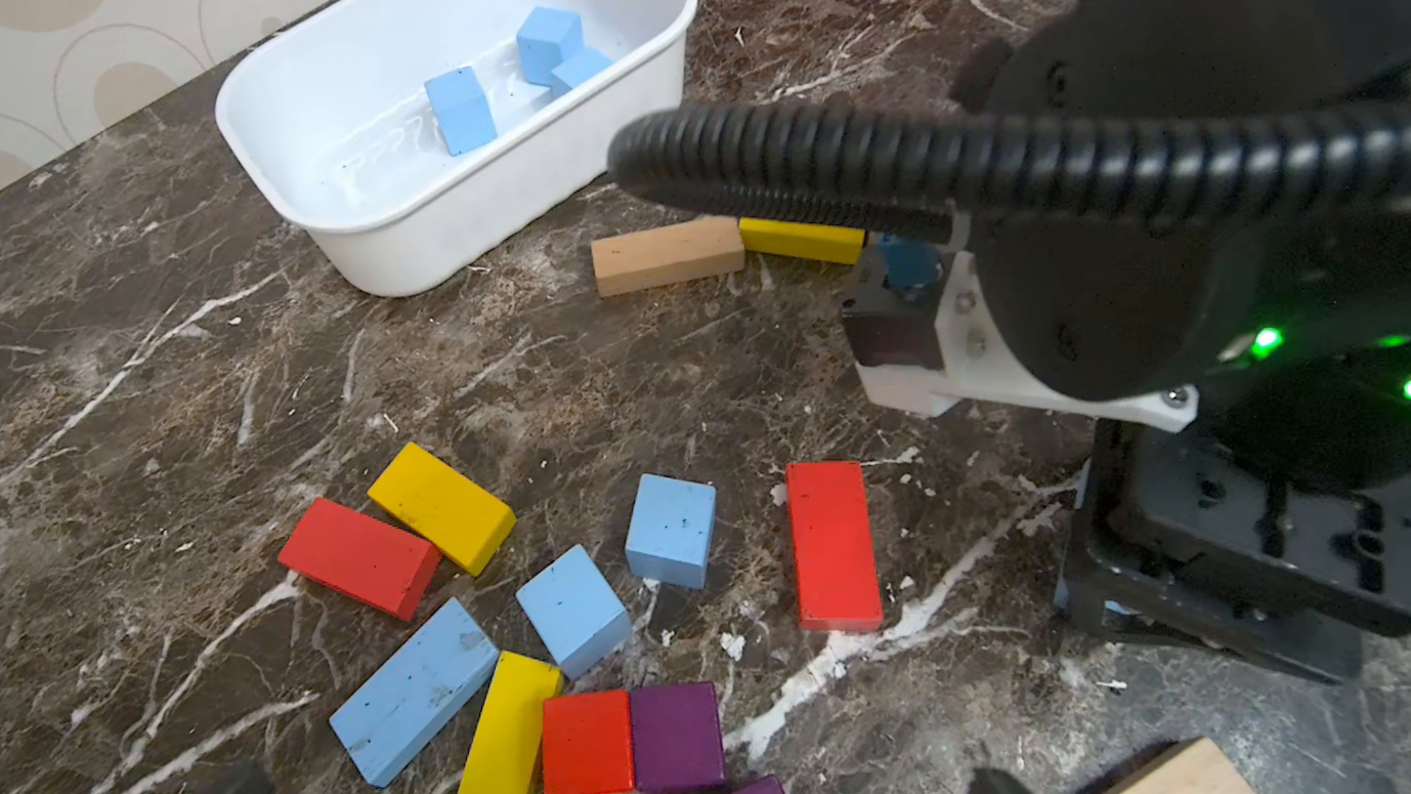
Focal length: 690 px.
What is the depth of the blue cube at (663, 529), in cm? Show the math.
Actual size ≈ 3.0 cm
Opposite edges: (630, 523), (710, 538)
Apparent size = √((710 - 630)² + (538 - 523)²) = 81 px
Depth = focal length × actual size / apparent size = 690 × 3.0 / 81 = 25.6 cm
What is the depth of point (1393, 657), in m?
0.238
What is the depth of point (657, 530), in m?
0.257
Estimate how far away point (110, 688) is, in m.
0.283
